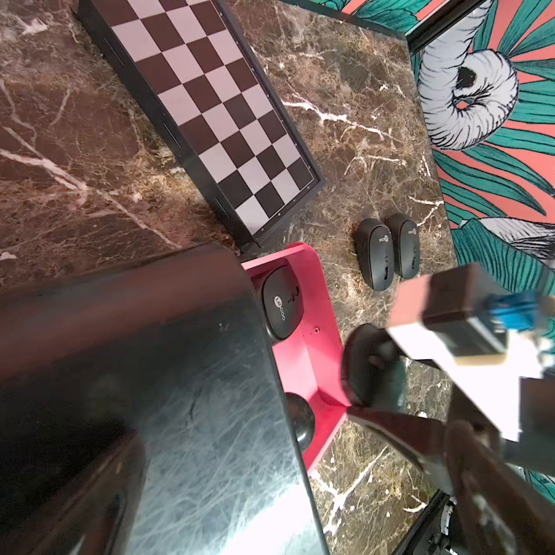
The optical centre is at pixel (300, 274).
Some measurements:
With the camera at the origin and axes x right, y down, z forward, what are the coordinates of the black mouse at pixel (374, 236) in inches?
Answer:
(4.3, -1.7, 16.7)
